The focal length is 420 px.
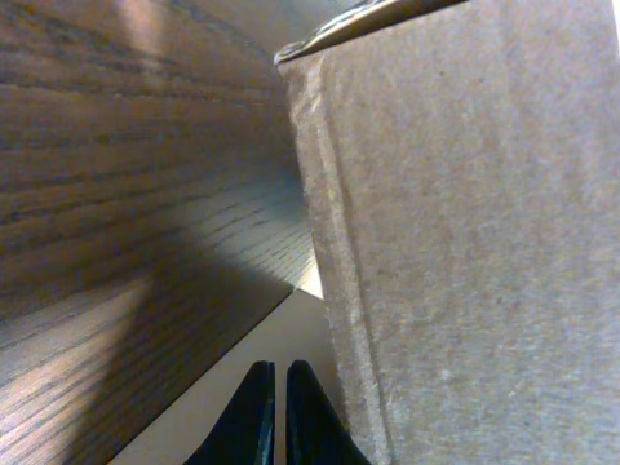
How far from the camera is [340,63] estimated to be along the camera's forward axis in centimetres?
7.2

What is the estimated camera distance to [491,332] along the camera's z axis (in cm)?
8.1

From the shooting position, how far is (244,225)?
152mm

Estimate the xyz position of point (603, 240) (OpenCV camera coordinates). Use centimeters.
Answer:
(4.8, 0.1, 7.2)

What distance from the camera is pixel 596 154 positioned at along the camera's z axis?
0.227ft

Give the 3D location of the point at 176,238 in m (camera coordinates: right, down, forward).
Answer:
(-0.036, 0.002, 0.109)

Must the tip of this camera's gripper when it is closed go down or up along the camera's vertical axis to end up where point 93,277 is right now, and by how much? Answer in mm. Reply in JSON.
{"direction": "up", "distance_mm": 25}

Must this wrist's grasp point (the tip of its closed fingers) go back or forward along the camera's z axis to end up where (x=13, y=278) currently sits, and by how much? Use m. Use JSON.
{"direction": "back", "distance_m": 0.030}

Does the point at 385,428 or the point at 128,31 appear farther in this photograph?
the point at 385,428

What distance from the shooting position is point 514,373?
83mm

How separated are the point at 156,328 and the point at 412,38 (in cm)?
9.8

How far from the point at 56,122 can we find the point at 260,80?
6.9 cm

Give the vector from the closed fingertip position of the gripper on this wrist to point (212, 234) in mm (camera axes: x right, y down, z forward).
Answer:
(-23, -33, 35)

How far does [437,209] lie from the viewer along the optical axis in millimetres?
77

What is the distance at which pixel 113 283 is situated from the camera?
9.1 centimetres

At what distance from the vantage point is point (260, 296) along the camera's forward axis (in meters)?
0.206

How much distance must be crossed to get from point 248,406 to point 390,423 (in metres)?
0.037

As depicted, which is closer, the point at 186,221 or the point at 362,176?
the point at 362,176

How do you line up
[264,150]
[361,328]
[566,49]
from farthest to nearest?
[264,150], [361,328], [566,49]

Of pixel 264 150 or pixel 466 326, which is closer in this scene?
pixel 466 326

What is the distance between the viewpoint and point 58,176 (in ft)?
0.217

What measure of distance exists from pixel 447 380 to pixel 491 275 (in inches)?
0.93

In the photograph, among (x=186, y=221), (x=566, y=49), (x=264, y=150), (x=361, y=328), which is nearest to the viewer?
(x=566, y=49)

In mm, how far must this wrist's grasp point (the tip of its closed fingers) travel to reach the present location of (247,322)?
111

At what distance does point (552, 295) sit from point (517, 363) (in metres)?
0.015

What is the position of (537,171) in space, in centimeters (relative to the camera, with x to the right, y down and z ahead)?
(3.7, -1.0, 7.1)

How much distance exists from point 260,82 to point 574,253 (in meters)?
0.089
